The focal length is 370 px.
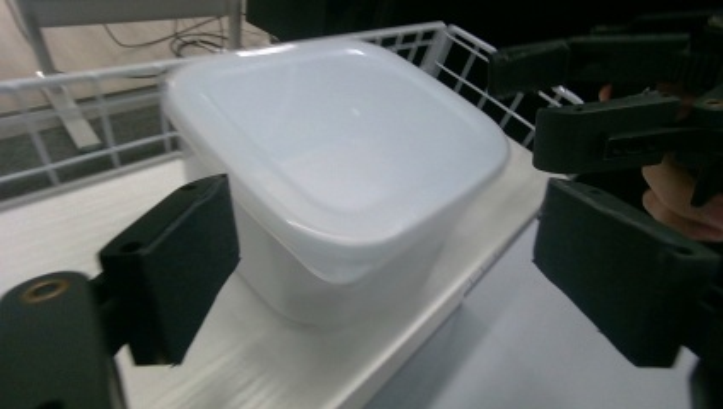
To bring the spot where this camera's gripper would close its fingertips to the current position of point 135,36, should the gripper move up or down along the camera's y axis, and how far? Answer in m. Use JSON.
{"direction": "up", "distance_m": 0.851}

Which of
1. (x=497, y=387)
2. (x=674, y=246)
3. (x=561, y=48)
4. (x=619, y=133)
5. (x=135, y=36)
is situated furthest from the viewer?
(x=135, y=36)

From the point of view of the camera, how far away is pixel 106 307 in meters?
0.071

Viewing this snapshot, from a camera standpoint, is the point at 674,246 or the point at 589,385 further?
the point at 589,385

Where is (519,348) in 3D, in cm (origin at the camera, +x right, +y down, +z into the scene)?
(17.2, 15.8, 40.3)

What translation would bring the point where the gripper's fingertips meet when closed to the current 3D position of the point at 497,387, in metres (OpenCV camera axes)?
(0.125, 0.181, 0.255)

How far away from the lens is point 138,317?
0.075m

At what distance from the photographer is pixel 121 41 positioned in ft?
5.867

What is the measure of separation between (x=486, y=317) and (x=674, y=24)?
32.5cm

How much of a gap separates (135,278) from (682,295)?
10.2 centimetres

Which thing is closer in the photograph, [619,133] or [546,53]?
[619,133]

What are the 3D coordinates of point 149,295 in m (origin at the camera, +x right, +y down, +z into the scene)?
(-0.042, 0.018, 0.073)

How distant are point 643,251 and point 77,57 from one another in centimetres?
214.9

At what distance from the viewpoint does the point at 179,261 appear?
0.082 m

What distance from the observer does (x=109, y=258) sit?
7.0 centimetres

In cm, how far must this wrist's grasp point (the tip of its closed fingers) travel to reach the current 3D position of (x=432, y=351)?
30.9

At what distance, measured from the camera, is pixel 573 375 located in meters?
0.396

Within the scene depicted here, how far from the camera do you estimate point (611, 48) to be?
0.170 metres

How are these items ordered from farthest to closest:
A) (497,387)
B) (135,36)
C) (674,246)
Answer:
(135,36) → (497,387) → (674,246)

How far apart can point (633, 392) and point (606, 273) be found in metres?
0.446

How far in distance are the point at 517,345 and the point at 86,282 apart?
427mm

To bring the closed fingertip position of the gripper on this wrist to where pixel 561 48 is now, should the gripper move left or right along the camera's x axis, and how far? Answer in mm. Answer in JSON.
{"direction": "right", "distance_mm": 96}

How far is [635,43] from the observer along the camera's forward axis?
16.4 centimetres

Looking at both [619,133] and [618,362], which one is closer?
[619,133]

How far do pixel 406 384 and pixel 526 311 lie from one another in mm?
185

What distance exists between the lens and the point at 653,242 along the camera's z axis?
2.67 inches

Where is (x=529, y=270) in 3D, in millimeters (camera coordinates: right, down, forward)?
(221, 86, 487)
